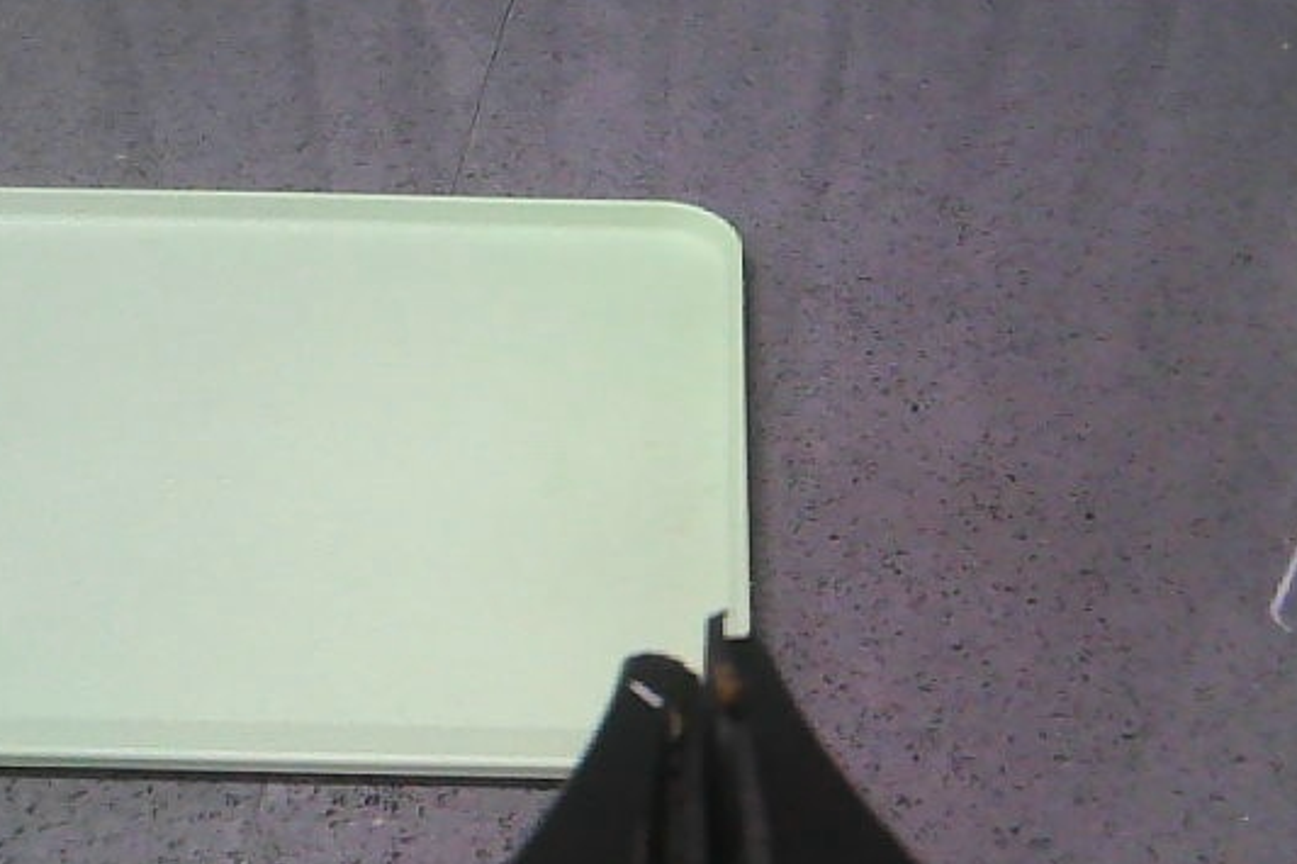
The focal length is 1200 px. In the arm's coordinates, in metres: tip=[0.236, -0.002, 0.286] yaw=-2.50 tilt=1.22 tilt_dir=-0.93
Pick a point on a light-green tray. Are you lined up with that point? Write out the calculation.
Light-green tray: at (298, 483)
Where the gripper would land, going straight down: below the picture
Error right in the picture ≈ -0.131 m
Error up in the picture ≈ 0.213 m
Picture right, in the arm's axes = (cos(yaw), sin(yaw)) = (cos(-2.50), sin(-2.50)) = (-0.801, -0.598)
Picture up, in the arm's axes = (-sin(yaw), cos(yaw)) = (0.598, -0.801)
Move = error right * picture right + error up * picture up = -0.131 * (-0.801, -0.598) + 0.213 * (0.598, -0.801) = (0.232, -0.092) m
Goal = tip + move = (0.236, -0.002) + (0.232, -0.092) = (0.468, -0.094) m
Distance to move = sqrt(0.232^2 + (-0.092)^2) = 0.250 m
Lined up (within 0.02 m)? 0.250 >= 0.02, so no
